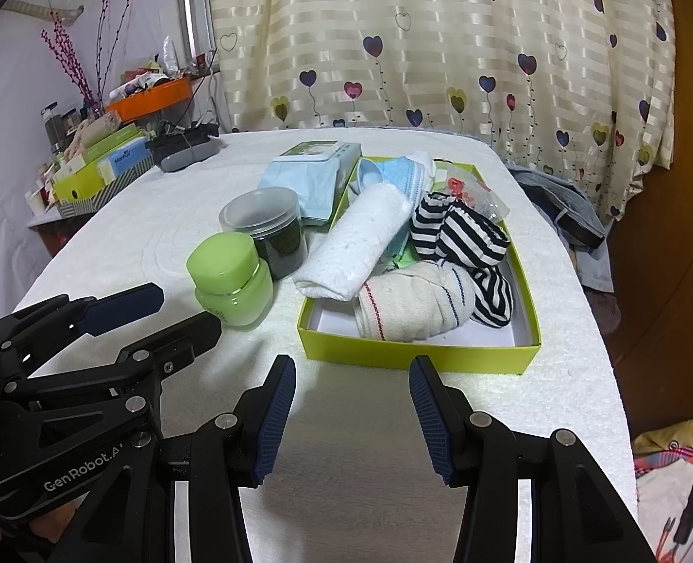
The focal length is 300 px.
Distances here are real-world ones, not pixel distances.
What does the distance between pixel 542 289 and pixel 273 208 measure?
24.3 cm

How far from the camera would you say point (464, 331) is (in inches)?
7.78

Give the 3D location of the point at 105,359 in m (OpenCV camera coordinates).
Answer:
(-0.216, 0.068, 0.196)

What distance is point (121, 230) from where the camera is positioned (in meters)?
0.366

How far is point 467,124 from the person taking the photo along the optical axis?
0.694m

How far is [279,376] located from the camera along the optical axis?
0.102m

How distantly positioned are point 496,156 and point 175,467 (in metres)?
0.603

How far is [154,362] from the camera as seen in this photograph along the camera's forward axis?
93 mm

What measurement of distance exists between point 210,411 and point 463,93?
33.18 inches

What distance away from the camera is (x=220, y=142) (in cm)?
58.5

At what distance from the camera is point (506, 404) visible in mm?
157

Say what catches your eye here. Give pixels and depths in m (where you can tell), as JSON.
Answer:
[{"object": "lime-green open box", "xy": [420, 350]}, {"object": "blue face mask", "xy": [396, 176], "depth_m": 0.229}, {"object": "green jar", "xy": [233, 278], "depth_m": 0.186}, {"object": "clear-lidded dark jar", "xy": [267, 234]}, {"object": "orange tray", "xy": [153, 98], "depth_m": 0.616}, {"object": "rolled white towel", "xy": [357, 253], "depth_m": 0.173}]

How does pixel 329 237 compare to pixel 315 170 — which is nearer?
pixel 329 237

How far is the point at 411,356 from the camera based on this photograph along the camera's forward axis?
0.556ft

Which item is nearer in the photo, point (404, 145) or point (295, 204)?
point (295, 204)

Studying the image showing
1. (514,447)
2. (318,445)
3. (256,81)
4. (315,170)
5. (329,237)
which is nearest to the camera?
(514,447)

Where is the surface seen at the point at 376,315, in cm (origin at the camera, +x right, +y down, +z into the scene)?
(1.7, 1.9, 16.8)

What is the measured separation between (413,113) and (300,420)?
743mm
